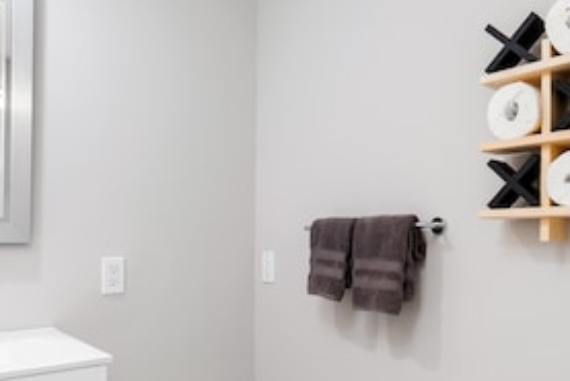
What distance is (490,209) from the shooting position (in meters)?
1.32

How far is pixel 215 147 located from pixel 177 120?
18 cm

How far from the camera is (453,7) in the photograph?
156 centimetres

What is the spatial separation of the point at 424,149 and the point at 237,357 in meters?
1.13

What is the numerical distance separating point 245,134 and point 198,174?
0.93 ft

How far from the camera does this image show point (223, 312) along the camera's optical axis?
6.89 ft

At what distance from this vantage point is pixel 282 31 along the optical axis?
217 centimetres

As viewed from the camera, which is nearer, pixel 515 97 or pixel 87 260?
pixel 515 97

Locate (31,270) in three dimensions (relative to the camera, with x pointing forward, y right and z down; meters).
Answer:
(1.68, -0.79, 0.26)

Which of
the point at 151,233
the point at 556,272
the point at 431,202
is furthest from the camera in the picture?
the point at 151,233

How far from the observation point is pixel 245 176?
7.27ft

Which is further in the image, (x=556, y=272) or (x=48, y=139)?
(x=48, y=139)

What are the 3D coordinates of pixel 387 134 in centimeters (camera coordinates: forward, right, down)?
(170, 32, -17)

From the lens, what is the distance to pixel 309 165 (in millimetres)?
1985

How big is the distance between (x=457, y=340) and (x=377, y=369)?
32 centimetres

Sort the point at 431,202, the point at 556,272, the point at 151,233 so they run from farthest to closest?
the point at 151,233, the point at 431,202, the point at 556,272

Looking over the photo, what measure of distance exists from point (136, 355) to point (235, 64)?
1.18 m

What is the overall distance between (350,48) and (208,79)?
1.92 ft

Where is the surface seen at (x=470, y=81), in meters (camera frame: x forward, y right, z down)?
(1.49, 0.51, -0.29)

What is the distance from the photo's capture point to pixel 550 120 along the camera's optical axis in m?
1.21

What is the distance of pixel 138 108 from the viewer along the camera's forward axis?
6.37 ft

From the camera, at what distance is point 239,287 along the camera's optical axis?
2.16m
